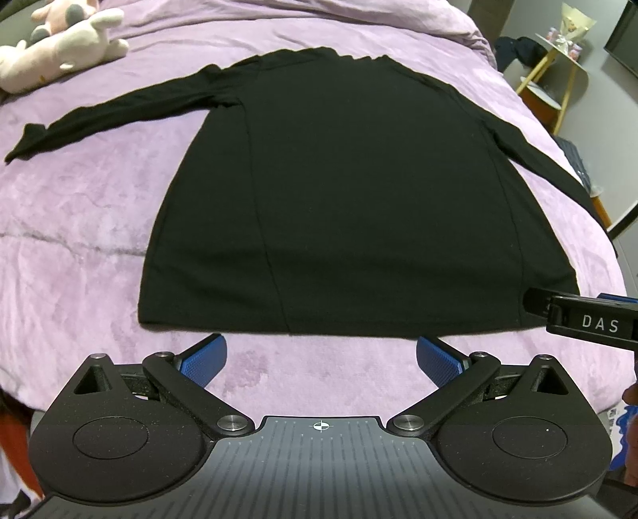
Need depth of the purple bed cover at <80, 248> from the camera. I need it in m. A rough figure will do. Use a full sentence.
From the lens, the purple bed cover at <80, 248> is about 0.23 meters away.
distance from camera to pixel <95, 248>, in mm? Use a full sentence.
The distance from the camera to pixel <95, 248> is 231 millimeters.
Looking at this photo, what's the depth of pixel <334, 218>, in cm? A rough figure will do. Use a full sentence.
In camera coordinates, pixel <334, 218> has a depth of 26 centimeters.
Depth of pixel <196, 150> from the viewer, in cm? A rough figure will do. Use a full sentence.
Looking through the camera, pixel <196, 150> is about 29 centimeters away.
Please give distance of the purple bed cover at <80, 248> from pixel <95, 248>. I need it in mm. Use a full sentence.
The purple bed cover at <80, 248> and pixel <95, 248> sit about 22 millimeters from each other.
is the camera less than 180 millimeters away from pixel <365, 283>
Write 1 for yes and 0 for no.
0
